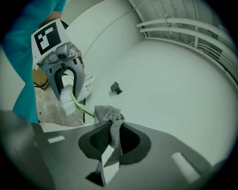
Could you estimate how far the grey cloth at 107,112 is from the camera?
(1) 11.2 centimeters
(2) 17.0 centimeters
1
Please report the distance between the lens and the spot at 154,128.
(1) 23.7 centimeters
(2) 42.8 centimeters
2
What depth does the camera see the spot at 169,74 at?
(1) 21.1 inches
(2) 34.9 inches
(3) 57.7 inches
1
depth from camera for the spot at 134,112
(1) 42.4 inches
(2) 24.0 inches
2
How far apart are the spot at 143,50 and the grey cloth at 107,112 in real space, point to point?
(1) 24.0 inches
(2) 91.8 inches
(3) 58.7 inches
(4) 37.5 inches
3
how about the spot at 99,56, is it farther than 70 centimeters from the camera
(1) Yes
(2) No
1
